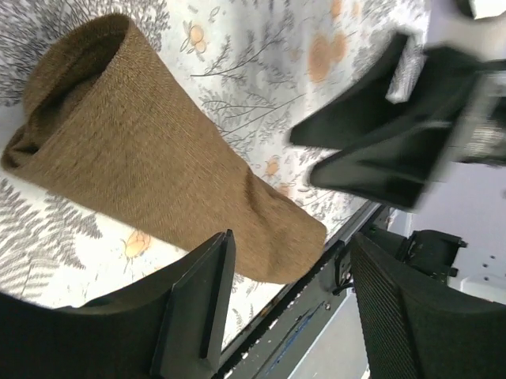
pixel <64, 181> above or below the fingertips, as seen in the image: above
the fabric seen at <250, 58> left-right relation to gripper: left
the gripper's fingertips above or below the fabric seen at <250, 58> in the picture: below
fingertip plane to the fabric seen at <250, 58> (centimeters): 16.1
